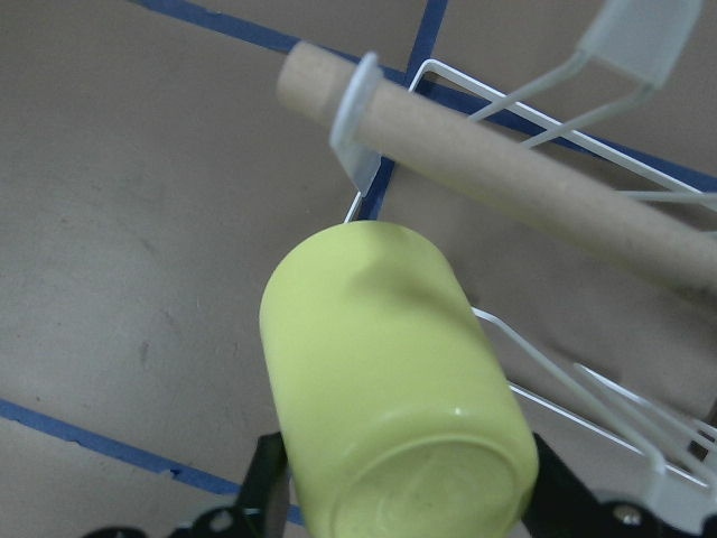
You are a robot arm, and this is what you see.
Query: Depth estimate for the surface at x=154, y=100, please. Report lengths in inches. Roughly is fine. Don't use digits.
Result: Eleven inches.
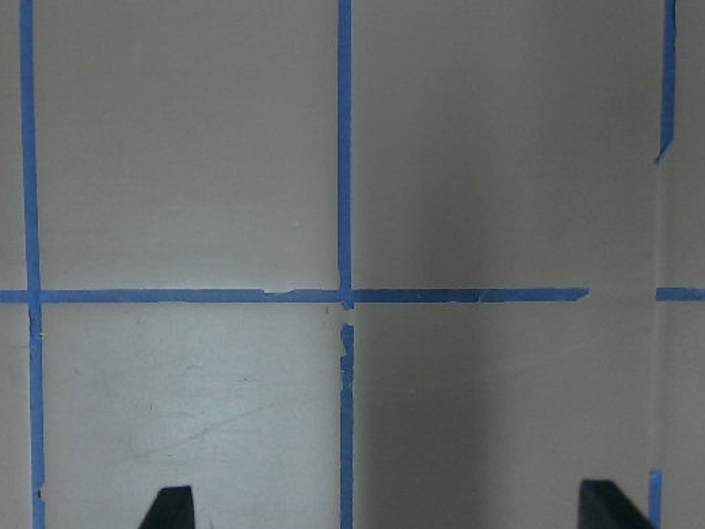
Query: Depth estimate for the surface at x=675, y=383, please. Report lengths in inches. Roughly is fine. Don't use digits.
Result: Nineteen inches.
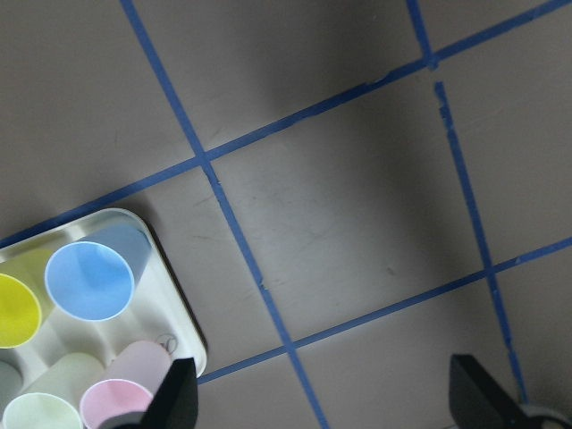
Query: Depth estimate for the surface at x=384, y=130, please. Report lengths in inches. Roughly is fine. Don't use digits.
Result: Sixteen inches.
